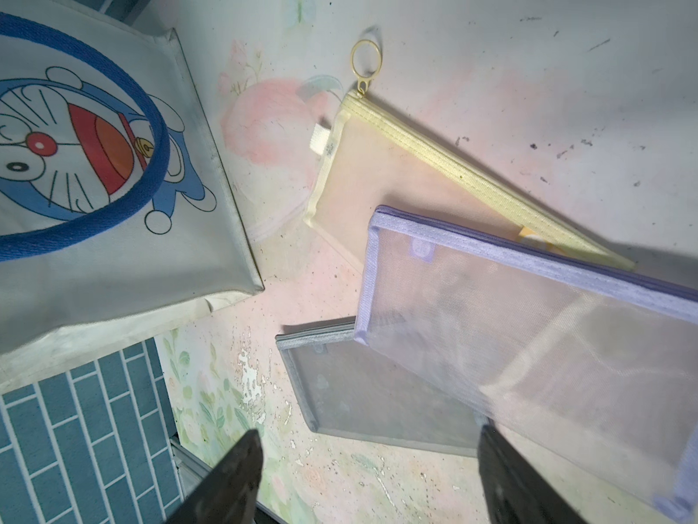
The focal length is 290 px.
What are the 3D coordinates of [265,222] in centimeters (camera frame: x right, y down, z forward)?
(-9.3, -4.1, 33.9)

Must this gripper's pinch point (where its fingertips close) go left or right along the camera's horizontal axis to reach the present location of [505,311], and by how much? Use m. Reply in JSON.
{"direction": "right", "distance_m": 0.107}

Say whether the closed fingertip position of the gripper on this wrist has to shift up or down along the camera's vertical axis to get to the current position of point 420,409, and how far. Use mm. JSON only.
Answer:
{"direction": "down", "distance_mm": 71}

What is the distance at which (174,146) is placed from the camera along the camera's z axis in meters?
0.334

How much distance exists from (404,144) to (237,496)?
215mm

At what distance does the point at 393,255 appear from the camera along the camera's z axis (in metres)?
0.244

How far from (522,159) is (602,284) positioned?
0.274 feet

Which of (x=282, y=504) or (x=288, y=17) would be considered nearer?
(x=288, y=17)

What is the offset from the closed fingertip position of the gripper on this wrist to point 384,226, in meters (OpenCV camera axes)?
(0.024, -0.079, 0.137)

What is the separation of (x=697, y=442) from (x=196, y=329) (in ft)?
1.835

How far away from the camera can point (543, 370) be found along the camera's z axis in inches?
7.68

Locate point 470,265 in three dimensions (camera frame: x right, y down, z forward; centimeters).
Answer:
(8.9, 0.3, 21.3)

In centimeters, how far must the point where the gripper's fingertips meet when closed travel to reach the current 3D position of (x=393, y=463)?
24.2

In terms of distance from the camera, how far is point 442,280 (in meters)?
0.227

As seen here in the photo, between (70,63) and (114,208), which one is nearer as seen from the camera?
(114,208)

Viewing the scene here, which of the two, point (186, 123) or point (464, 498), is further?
point (186, 123)

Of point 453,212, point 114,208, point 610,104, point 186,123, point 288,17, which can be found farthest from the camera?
point 186,123

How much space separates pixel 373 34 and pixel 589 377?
0.270 m

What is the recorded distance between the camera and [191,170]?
0.344 metres

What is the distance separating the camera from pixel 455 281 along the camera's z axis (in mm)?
221

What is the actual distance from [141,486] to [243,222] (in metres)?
0.638

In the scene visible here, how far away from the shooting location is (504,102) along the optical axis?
7.23 inches

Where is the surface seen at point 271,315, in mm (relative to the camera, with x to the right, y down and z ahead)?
(-94, 61, 364)

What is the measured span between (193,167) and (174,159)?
2.1 centimetres

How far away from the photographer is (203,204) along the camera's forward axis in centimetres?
33.9

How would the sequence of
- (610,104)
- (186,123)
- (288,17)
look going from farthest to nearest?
(186,123), (288,17), (610,104)

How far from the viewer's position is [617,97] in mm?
152
